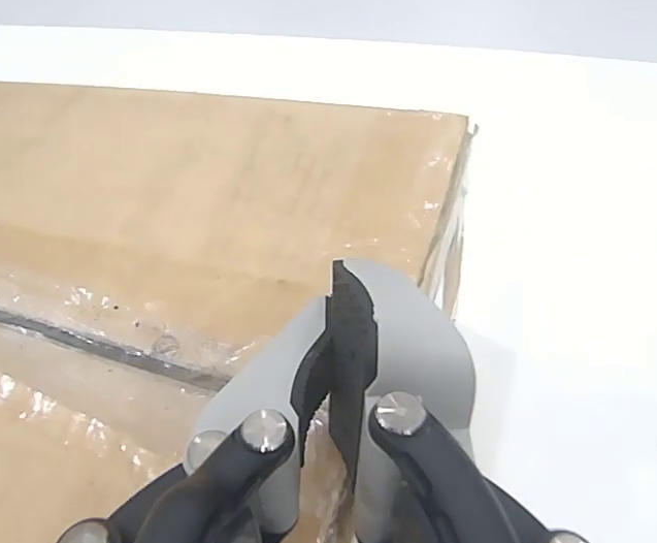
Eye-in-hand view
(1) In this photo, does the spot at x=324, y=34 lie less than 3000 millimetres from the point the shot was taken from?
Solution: yes
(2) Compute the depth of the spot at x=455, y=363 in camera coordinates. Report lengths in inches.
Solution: 3.9 inches
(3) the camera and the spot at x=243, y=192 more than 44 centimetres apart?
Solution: no
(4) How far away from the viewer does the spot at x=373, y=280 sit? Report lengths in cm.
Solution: 11.4 centimetres
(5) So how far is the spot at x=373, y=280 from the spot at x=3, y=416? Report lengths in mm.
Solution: 129 millimetres
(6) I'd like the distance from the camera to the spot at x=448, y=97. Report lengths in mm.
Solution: 429 millimetres
